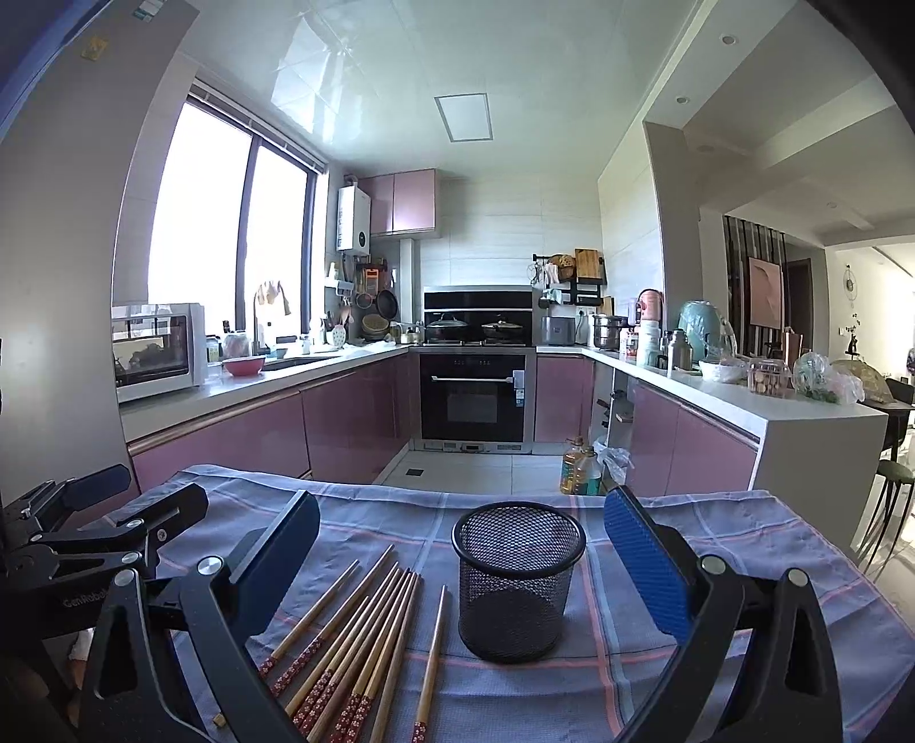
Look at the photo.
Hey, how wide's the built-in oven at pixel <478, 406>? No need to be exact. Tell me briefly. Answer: I'd put it at 80 centimeters.
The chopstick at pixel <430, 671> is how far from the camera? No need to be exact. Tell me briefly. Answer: Looks like 19 centimeters.
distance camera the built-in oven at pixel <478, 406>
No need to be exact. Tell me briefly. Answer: It's roughly 251 centimeters from the lens.
